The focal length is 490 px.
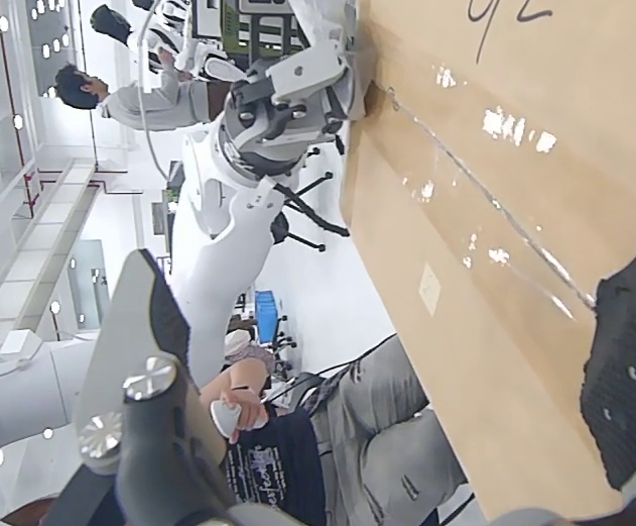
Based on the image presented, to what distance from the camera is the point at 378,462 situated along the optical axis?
1.005m

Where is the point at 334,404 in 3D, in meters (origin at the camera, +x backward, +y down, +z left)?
(-1.125, 0.323, -0.032)

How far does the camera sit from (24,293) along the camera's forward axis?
281.41 inches

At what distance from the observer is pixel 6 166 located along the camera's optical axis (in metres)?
7.389

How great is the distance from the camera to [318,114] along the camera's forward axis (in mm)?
335

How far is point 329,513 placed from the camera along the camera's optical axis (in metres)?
1.088

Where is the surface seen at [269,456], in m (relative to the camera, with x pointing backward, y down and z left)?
(-1.103, 0.422, 0.107)

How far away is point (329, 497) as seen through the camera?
3.559ft

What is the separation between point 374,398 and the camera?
1062 millimetres

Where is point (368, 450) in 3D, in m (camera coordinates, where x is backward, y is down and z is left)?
(-1.042, 0.401, -0.101)

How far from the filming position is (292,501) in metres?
1.083

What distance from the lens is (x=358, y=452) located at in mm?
1063
